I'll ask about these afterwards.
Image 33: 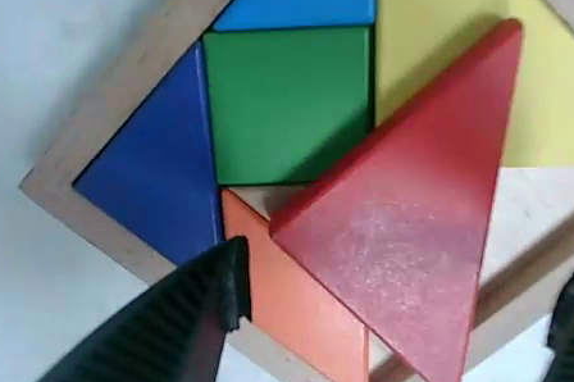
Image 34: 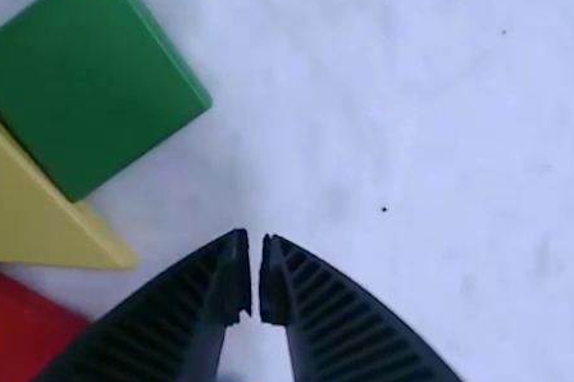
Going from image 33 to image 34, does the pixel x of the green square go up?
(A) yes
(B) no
(B) no
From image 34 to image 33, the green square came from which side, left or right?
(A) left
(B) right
(A) left
